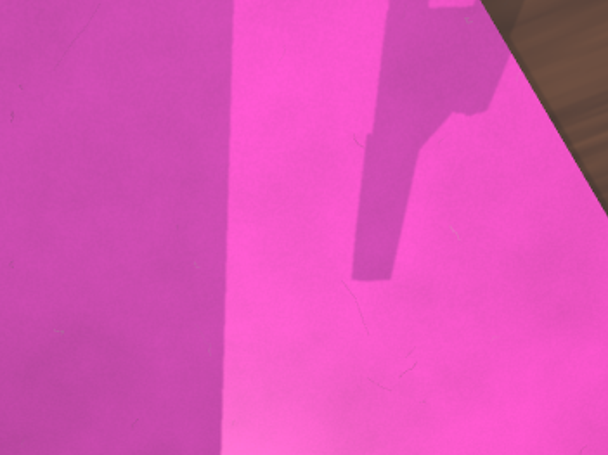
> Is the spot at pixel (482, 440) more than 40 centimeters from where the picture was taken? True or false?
false
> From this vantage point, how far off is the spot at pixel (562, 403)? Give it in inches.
about 8 inches
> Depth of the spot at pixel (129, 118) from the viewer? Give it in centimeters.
about 16 centimeters
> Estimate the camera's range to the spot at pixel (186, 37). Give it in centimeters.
about 16 centimeters
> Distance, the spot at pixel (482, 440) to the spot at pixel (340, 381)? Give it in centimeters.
about 5 centimeters
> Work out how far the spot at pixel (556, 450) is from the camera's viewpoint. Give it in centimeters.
about 21 centimeters
